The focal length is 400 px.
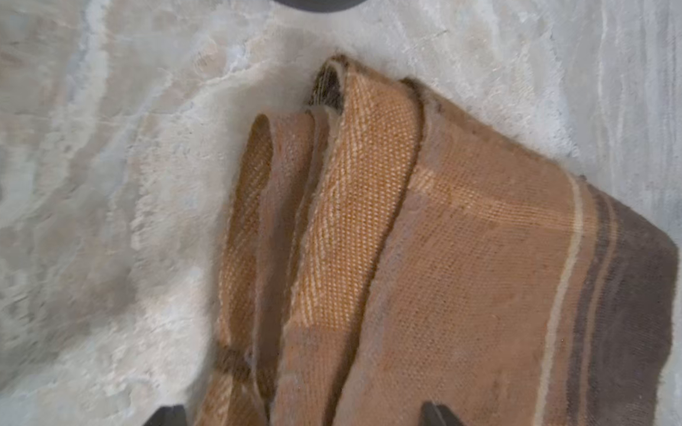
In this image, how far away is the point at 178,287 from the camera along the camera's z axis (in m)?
0.125

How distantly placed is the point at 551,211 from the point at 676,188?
0.245 m

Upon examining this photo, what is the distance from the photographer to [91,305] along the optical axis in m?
0.112

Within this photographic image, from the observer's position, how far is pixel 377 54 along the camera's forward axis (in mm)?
169

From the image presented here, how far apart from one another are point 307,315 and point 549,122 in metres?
0.198

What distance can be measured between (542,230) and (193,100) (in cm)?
16.0

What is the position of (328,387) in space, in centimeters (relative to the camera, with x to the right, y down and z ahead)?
(-0.5, 5.2, 13.1)

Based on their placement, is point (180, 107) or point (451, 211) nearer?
point (180, 107)

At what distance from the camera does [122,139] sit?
11.5 cm

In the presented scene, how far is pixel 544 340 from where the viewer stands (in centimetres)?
20.4

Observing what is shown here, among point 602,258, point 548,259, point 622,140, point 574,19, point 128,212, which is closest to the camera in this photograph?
point 128,212

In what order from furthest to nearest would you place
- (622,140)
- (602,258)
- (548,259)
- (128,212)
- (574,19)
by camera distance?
(622,140), (574,19), (602,258), (548,259), (128,212)

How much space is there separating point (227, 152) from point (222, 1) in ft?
0.162

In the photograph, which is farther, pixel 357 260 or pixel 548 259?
pixel 548 259

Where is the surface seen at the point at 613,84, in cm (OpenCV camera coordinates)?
(18.9, -8.6, 28.7)

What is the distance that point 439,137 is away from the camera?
0.478 ft

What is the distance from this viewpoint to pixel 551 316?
0.676ft

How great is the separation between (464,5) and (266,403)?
192 mm

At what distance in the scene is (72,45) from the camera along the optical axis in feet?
0.349

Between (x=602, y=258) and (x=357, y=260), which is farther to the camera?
(x=602, y=258)

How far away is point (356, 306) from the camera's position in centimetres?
13.4

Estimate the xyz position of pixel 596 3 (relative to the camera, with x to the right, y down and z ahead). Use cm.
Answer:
(17.2, -13.4, 27.5)

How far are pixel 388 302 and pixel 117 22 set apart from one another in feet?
0.400
